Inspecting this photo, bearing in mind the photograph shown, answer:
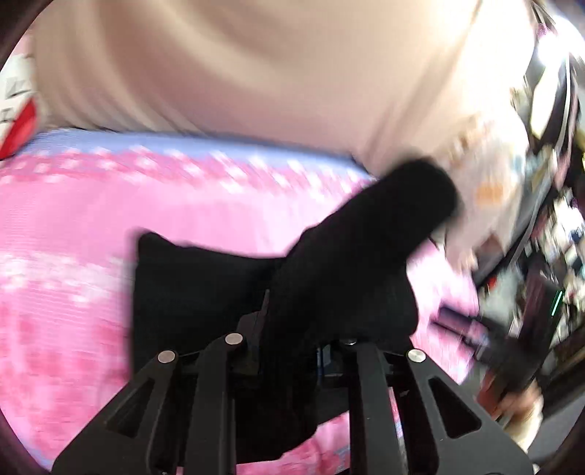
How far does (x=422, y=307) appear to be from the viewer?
380mm

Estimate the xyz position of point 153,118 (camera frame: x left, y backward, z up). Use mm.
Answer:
(332, -408, 286)

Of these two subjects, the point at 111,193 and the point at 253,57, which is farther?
the point at 253,57

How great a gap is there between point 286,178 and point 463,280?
64.2cm

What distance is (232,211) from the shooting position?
14.50 inches

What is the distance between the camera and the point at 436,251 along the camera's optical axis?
1.909ft

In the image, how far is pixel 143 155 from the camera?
382mm

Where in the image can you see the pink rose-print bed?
(66, 227)

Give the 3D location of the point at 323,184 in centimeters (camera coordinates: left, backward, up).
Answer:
(-8.2, -55.6, 13.4)

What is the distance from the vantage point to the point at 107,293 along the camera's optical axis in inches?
7.41

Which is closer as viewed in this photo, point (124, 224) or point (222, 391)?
point (222, 391)

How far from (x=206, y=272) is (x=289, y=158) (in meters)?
0.450

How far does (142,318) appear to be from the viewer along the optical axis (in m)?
0.166

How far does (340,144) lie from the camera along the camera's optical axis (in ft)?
1.994

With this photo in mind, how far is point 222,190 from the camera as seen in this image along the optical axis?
39.8 centimetres

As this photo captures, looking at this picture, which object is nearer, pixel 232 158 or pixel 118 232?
pixel 118 232

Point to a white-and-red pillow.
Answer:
[18,121]

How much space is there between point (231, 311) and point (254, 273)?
0.050 metres

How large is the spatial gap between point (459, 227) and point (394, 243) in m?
0.732

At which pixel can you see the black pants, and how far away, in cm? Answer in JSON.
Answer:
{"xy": [205, 292], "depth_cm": 20.6}
